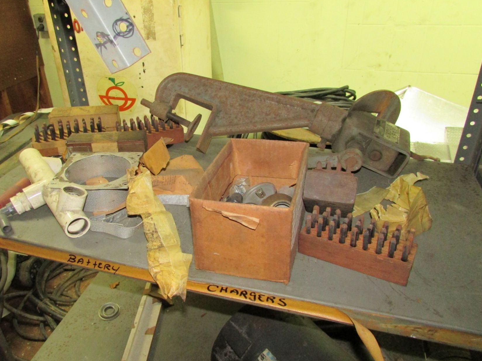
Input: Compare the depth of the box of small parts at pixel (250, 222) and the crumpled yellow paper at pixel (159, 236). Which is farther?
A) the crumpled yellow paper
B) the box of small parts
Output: A
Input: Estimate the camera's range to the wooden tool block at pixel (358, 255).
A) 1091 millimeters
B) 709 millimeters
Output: B
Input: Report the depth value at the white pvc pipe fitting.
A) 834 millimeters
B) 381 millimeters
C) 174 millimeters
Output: A
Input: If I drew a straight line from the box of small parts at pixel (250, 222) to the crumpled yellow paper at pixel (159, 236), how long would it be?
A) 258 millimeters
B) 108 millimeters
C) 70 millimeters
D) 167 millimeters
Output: D
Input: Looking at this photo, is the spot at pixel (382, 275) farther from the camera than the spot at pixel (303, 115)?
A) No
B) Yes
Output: A
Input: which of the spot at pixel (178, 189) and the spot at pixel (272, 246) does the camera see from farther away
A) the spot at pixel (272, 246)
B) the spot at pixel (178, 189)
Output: B
